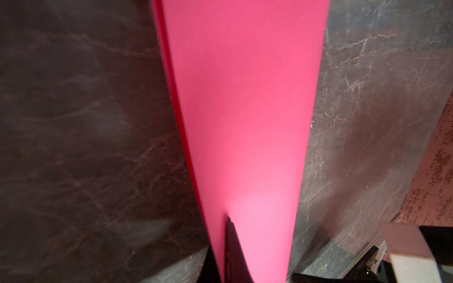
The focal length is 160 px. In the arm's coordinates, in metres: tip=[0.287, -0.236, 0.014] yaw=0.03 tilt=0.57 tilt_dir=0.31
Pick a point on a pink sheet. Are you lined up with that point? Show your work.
Pink sheet: pixel (243, 49)
Going straight down, the gripper lands at: (222, 226)
Error right in the picture: about 0.009 m
Error up in the picture: about 0.091 m
Picture right, in the arm's axes = (cos(yaw), sin(yaw)) = (cos(0.03), sin(0.03)) = (1.000, 0.030)
Picture up, in the arm's axes = (-sin(yaw), cos(yaw)) = (-0.030, 1.000)
Move = error right * picture right + error up * picture up = 0.009 * (1.000, 0.030) + 0.091 * (-0.030, 1.000) = (0.006, 0.091) m
Target = tip + move = (0.287, -0.236) + (0.006, 0.091) = (0.293, -0.145) m
Length of the move = sqrt(0.006^2 + 0.091^2) = 0.091 m
Lined up (within 0.02 m)? 0.091 >= 0.02, so no
